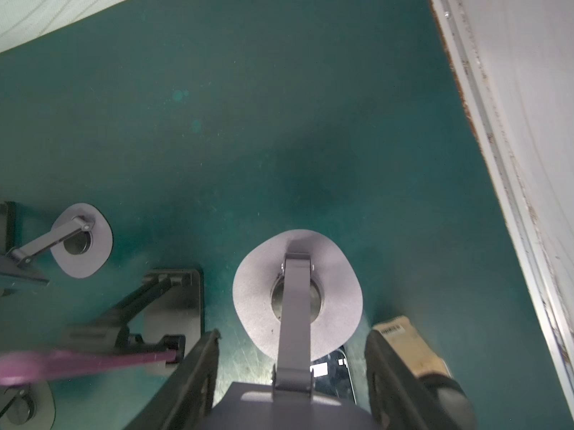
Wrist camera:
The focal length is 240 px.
Could you estimate how far the surface at (62,47) is from the camera (m)? 0.313 meters.
Identify the one closer to the camera: the surface at (45,304) or the surface at (525,276). The surface at (525,276).
Tell me the distance between the surface at (389,363) and the surface at (62,47). In m, please. 0.472 meters.
Which is nearer in depth, the surface at (389,363) or the surface at (38,74)? The surface at (389,363).
Is the surface at (137,235) further back in the scene than the surface at (314,290)? Yes.
Measure the straight-line distance from the surface at (525,276) to the surface at (38,74). In m, please. 0.621 meters.
The surface at (314,290) is how far from the surface at (45,304) (m)? 0.365 meters.
